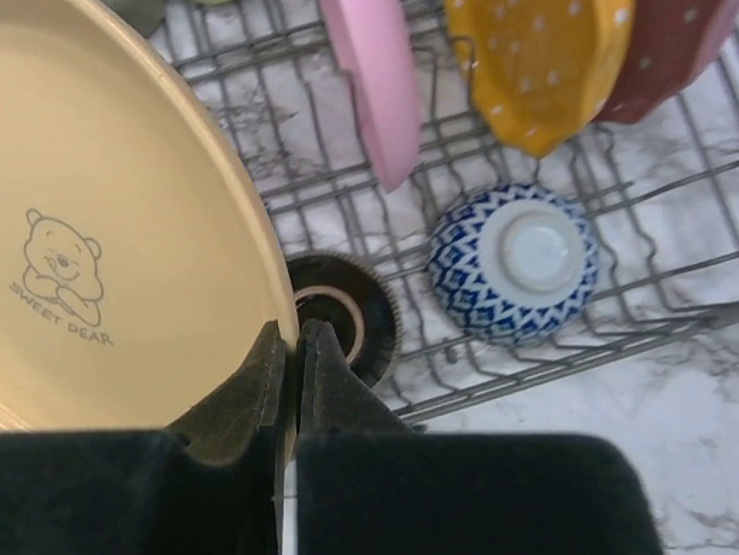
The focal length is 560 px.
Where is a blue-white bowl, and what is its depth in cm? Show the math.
Location: (512, 249)
Endpoints: (427, 265), (597, 265)
Apparent size = 597 - 427 = 170 px
Physical size ≈ 10.8 cm
Distance from the camera = focal length · physical size / apparent size = 560 · 10.8 / 170 = 35.6 cm
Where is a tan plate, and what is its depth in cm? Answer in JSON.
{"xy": [77, 270], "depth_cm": 17.9}
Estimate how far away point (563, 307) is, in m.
0.350
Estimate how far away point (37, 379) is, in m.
0.210
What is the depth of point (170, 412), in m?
0.188
